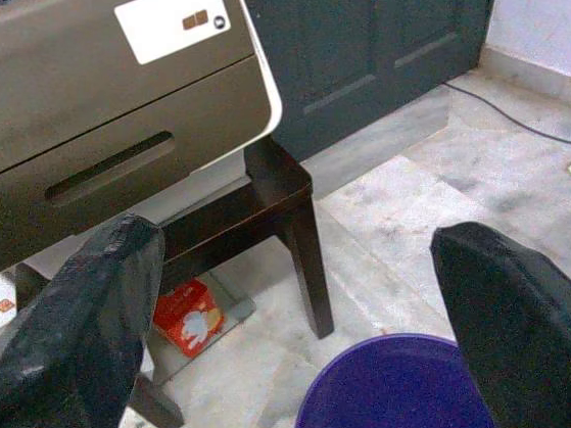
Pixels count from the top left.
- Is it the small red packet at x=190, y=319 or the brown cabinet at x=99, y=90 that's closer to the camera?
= brown cabinet
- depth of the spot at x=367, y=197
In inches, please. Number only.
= 41.6
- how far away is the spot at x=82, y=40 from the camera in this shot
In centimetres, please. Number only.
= 34.6
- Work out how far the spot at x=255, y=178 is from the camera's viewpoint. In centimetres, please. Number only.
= 54.6
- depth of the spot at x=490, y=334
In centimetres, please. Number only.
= 8.1
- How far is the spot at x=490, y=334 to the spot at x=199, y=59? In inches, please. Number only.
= 14.7
